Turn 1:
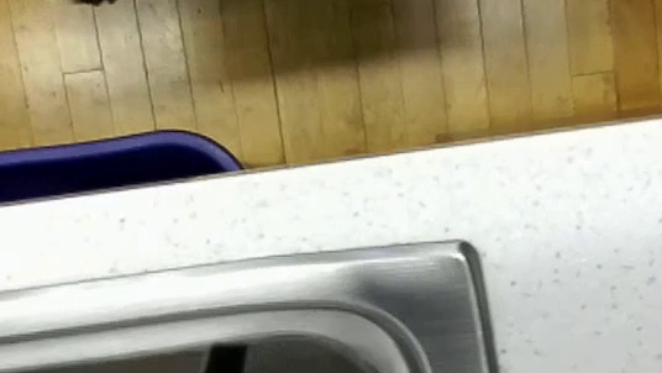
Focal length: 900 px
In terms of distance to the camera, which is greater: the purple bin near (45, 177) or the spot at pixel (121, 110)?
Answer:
spot at pixel (121, 110)
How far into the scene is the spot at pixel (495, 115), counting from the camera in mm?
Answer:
1272
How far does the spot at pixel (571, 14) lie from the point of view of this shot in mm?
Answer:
1257
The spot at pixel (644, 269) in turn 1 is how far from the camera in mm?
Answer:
416
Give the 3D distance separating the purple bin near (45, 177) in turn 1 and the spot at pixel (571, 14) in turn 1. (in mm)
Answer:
771
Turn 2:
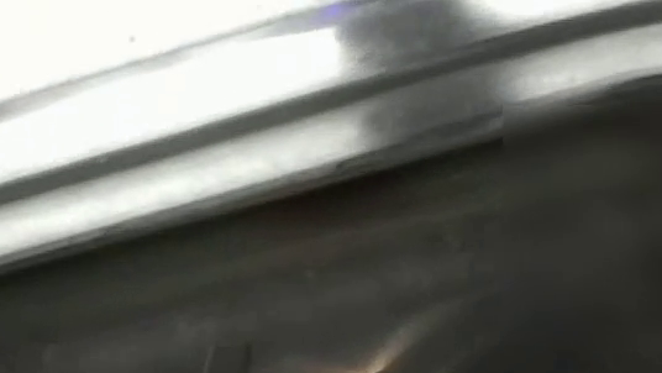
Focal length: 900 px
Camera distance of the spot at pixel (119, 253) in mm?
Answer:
371
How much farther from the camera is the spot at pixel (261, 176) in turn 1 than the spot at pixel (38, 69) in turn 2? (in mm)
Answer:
176
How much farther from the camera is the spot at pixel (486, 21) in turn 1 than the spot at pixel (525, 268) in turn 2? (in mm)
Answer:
896
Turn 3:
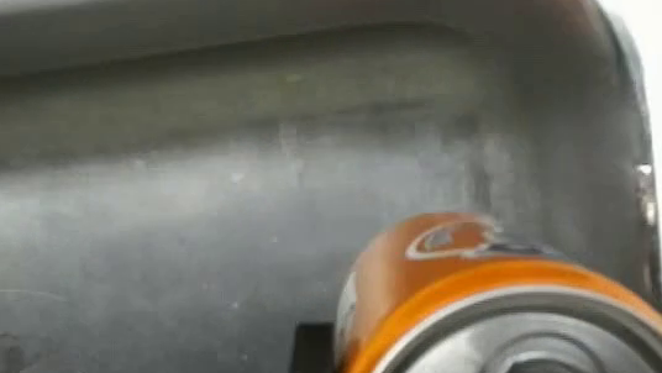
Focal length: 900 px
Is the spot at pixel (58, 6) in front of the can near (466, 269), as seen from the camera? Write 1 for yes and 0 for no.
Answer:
0
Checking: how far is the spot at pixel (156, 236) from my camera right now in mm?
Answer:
368
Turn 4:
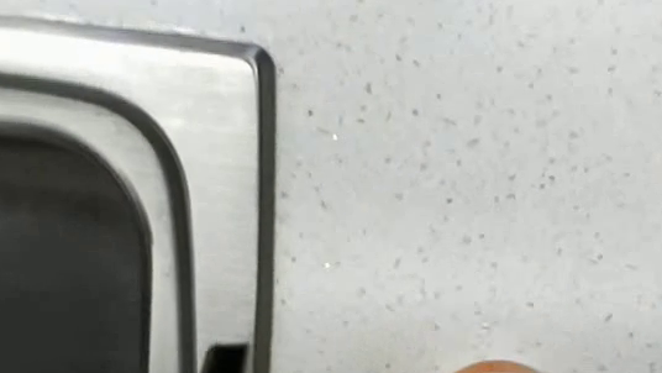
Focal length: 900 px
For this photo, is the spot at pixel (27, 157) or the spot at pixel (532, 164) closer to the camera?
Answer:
spot at pixel (532, 164)
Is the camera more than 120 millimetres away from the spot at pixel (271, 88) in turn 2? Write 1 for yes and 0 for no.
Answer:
1
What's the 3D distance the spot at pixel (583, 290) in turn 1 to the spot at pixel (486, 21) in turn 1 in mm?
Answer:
891
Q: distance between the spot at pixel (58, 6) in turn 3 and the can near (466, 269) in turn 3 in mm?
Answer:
154
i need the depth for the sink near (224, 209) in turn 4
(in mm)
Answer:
351
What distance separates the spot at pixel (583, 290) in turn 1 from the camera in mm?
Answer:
418
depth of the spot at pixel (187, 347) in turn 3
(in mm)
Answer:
371
